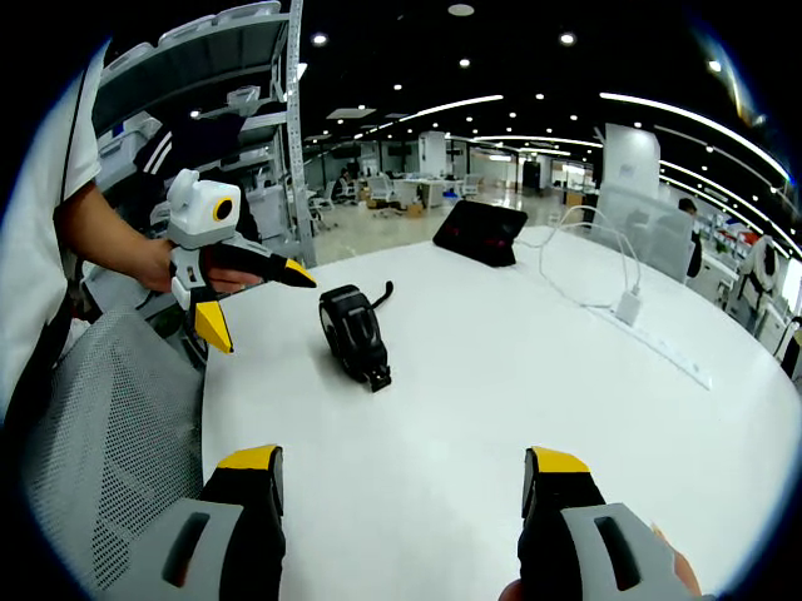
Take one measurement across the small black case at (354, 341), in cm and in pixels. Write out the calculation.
Real size ≈ 9.5 cm
Edges: (353, 378), (356, 286)
Size in the image = √((356 - 353)² + (378 - 286)²) = 92 px
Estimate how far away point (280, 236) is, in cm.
111.6
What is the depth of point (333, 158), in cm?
488.6
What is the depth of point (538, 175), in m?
4.565
